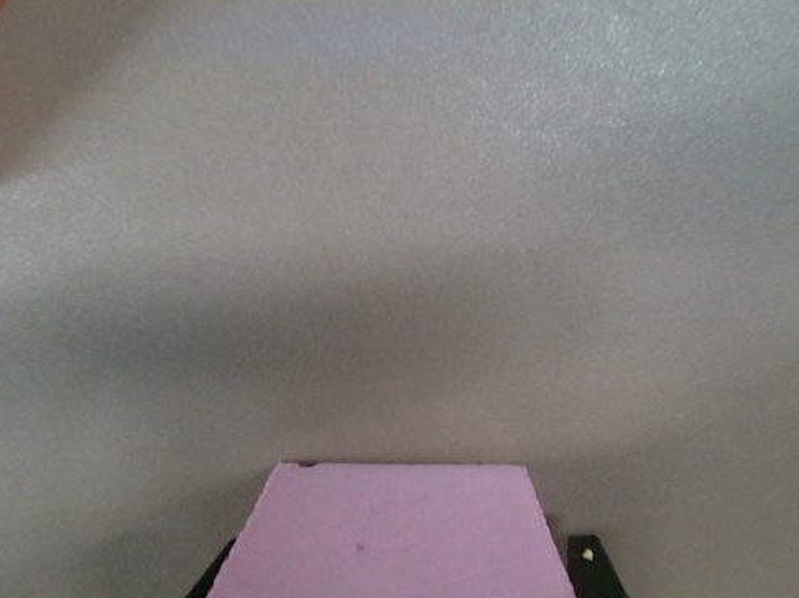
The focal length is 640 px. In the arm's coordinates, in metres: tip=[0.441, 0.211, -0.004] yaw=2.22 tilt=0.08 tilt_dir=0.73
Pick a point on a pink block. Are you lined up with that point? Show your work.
Pink block: pixel (387, 592)
Going straight down, the gripper lands at: (416, 548)
Offset right in the picture: about -0.002 m
Offset up in the picture: about 0.024 m, ignoring height (the point only appears below the landing spot because of the viewpoint)
Picture right, in the arm's axes = (cos(yaw), sin(yaw)) = (cos(2.22), sin(2.22)) = (-0.605, 0.797)
Picture up, in the arm's axes = (-sin(yaw), cos(yaw)) = (-0.797, -0.605)
Move = offset right * picture right + offset up * picture up = -0.002 * (-0.605, 0.797) + 0.024 * (-0.797, -0.605) = (-0.018, -0.016) m
Target = tip + move = (0.441, 0.211) + (-0.018, -0.016) = (0.423, 0.195) m
Length of the move = sqrt((-0.018)^2 + (-0.016)^2) = 0.024 m
Lined up (within 0.02 m)? 0.024 >= 0.02, so no
